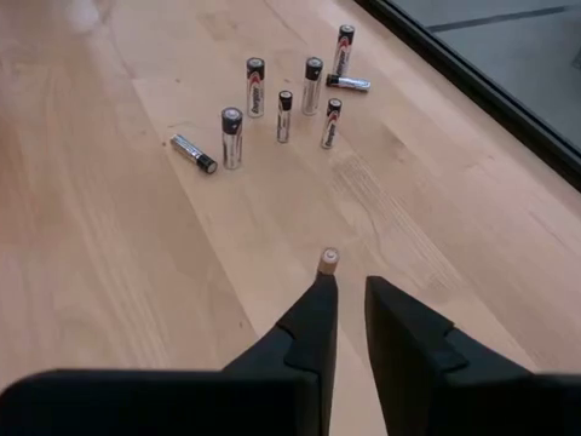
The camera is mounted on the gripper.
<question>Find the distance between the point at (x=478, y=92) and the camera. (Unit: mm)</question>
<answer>385 mm or so.</answer>
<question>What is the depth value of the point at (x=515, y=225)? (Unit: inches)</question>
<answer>Roughly 11.5 in.</answer>
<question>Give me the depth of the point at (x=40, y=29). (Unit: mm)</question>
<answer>Looks like 393 mm.</answer>
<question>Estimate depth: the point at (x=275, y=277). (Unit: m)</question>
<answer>Its depth is about 0.249 m.</answer>
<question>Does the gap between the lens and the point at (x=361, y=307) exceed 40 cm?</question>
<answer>no</answer>
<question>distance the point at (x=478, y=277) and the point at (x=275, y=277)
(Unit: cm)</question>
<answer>Estimated: 13.9 cm.</answer>
